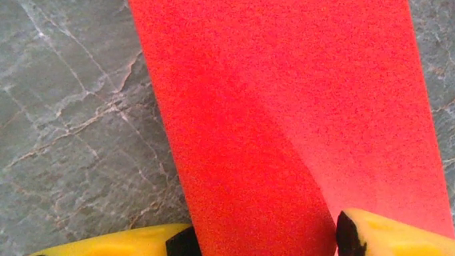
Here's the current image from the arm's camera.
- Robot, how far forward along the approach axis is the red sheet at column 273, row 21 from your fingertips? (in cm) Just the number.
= 2.5
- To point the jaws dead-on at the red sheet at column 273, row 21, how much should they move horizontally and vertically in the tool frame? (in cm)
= right 0.5, up 5.5
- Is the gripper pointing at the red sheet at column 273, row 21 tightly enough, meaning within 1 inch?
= no
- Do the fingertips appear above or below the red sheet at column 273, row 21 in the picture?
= below
